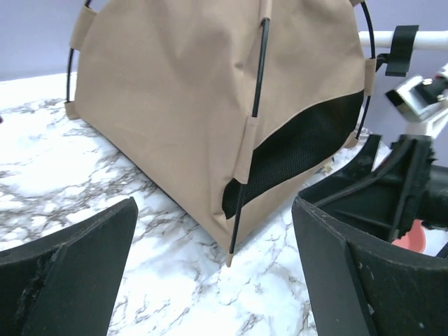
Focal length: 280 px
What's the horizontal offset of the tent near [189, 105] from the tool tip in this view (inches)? left 1.5
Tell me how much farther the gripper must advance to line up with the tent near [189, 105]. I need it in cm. 19.9
